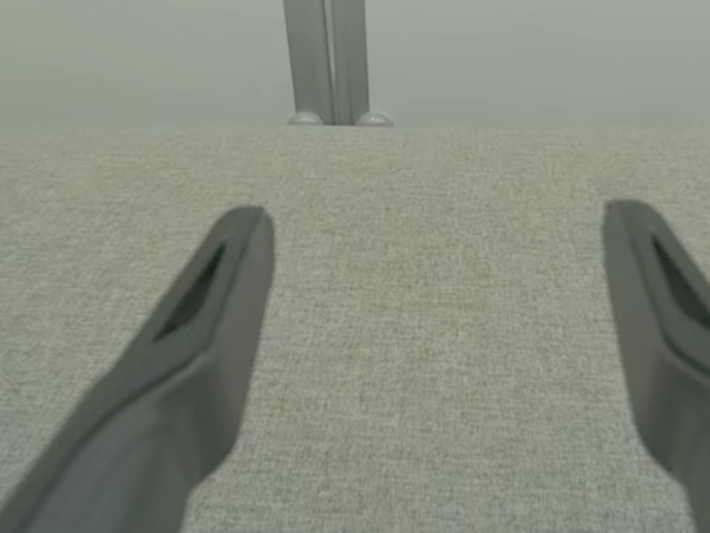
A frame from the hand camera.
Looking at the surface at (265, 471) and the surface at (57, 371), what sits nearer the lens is the surface at (265, 471).
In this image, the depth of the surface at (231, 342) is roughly 9.2 centimetres.
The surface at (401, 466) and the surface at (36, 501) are 21.3 centimetres apart.
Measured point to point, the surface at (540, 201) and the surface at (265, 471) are 20.0 centimetres apart.
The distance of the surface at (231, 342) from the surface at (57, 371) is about 24.8 centimetres.
